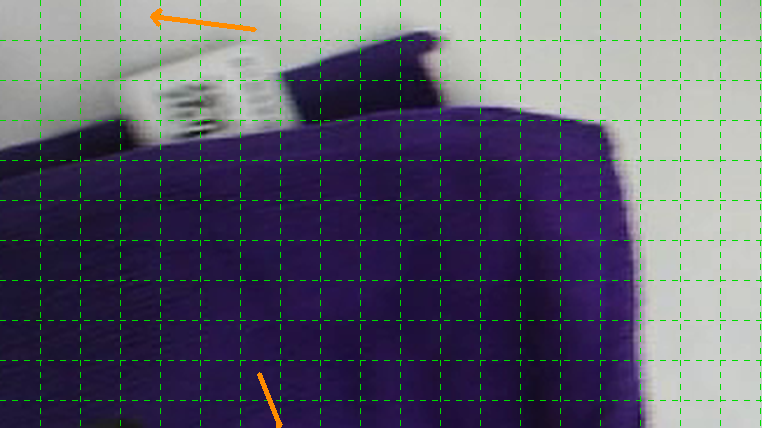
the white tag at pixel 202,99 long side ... 3.0 centimetres.
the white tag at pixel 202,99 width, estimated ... 1.5 centimetres.
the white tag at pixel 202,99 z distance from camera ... 20.6 centimetres.
